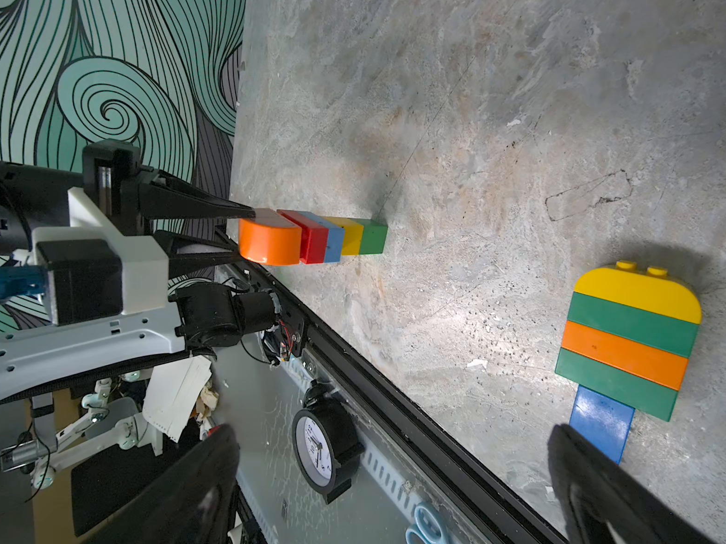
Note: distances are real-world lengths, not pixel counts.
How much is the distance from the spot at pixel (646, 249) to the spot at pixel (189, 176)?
77.3 centimeters.
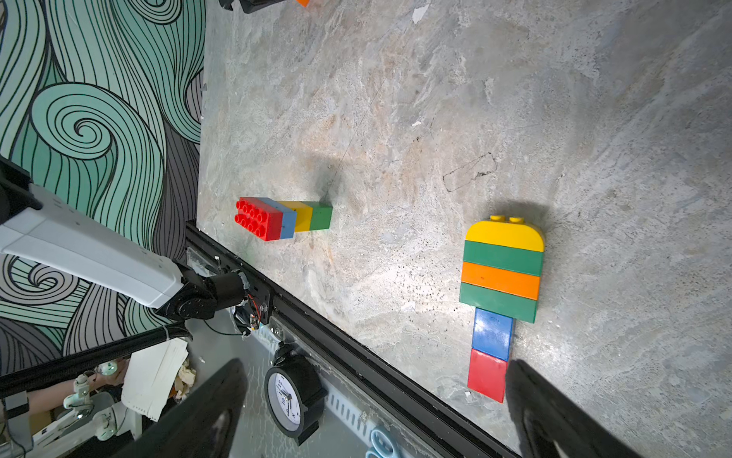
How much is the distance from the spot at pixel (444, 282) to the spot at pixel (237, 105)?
51.2 centimeters.
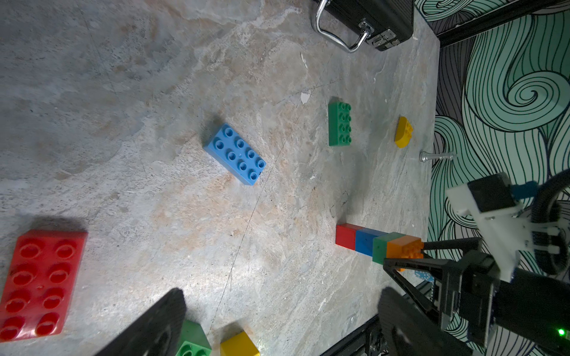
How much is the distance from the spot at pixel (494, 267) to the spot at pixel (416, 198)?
41.2 centimeters.
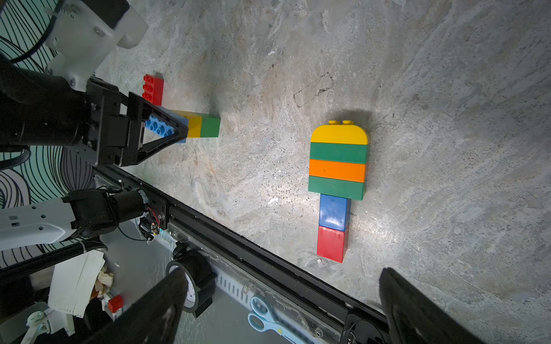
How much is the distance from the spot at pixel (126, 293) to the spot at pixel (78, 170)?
39.9 centimeters.
